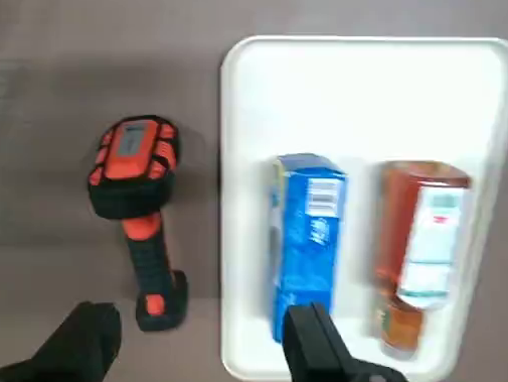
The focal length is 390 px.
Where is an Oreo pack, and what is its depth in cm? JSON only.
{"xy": [306, 237], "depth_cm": 34.5}
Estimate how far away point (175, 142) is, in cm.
35.3
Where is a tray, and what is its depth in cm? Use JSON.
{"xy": [356, 95], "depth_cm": 35.9}
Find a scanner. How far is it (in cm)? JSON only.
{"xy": [138, 209], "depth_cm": 30.1}
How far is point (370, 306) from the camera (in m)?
0.432
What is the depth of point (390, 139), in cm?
37.1
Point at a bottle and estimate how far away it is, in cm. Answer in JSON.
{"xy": [419, 247], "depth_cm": 34.1}
